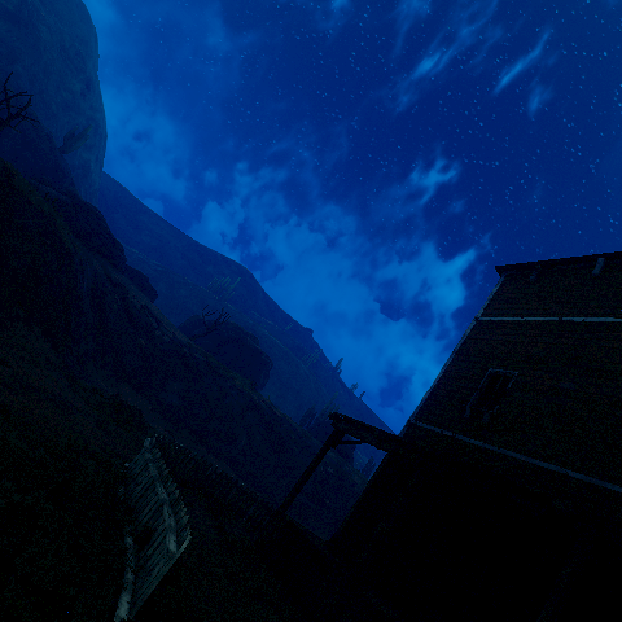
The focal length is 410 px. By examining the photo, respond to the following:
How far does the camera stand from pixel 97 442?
31.7 feet

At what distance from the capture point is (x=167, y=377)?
25.9m

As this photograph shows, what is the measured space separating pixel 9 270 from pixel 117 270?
1778 centimetres

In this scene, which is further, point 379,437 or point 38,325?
point 38,325

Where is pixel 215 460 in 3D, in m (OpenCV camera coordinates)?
(-5.39, 8.56, 22.86)

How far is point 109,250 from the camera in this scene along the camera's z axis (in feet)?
105

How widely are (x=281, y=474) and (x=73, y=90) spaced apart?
186 ft

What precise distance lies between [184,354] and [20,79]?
36.2 meters

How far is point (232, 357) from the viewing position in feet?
128

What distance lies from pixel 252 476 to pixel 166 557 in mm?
21350

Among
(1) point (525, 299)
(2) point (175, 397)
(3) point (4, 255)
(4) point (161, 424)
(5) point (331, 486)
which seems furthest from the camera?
(5) point (331, 486)

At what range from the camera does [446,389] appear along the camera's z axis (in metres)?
11.8

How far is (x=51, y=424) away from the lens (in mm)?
8490

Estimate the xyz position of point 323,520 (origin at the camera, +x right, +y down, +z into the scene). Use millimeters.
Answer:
(726, 12643, 23952)

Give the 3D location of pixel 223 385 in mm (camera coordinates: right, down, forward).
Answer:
(-6029, 5267, 28245)

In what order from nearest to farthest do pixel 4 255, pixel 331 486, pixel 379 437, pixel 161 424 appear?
pixel 379 437
pixel 4 255
pixel 161 424
pixel 331 486

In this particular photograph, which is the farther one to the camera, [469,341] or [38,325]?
[38,325]

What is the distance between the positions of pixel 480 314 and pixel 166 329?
77.2ft

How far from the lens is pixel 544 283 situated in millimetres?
12226

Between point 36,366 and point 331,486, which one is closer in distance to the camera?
point 36,366

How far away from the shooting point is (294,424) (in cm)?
3227

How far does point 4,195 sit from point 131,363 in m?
11.7

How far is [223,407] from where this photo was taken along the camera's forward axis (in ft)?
86.0
